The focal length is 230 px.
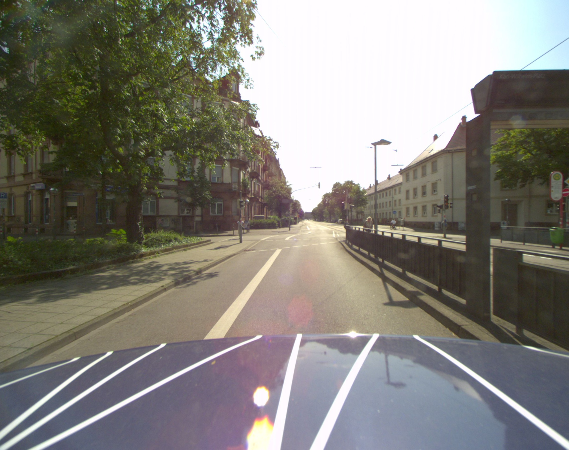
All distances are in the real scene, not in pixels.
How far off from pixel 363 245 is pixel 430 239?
37.5ft

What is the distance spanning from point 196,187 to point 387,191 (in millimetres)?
56105

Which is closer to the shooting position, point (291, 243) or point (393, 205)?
point (291, 243)

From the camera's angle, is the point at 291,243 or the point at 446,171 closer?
the point at 291,243

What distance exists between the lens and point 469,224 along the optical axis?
2.89 metres

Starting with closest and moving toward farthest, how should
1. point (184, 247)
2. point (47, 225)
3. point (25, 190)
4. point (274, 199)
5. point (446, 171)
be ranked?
point (184, 247) → point (47, 225) → point (25, 190) → point (446, 171) → point (274, 199)

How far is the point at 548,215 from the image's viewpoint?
23031 mm

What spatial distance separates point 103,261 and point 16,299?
2.38m

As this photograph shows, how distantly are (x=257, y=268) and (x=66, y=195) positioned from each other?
70.0ft

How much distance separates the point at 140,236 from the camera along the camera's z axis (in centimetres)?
1015

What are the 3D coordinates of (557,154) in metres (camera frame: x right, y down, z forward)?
(24.55, -6.29, 18.56)

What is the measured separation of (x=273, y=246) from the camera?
13894mm

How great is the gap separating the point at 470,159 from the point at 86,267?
29.1 feet

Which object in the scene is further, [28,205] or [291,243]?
[28,205]

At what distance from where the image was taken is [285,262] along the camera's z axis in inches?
346

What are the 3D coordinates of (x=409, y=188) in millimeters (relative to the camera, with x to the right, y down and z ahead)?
(21494, -6205, 37331)

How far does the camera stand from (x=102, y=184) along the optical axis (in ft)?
58.1

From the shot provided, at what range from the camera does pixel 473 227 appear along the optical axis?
2.83m

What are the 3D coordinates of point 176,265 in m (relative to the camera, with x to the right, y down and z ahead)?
(-3.74, 1.41, 8.25)

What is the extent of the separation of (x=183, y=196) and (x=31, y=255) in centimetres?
1574

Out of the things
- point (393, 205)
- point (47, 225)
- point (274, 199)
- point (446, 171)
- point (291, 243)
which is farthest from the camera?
point (393, 205)

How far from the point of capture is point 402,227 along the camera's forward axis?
36131mm

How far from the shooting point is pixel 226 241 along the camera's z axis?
16.9 meters
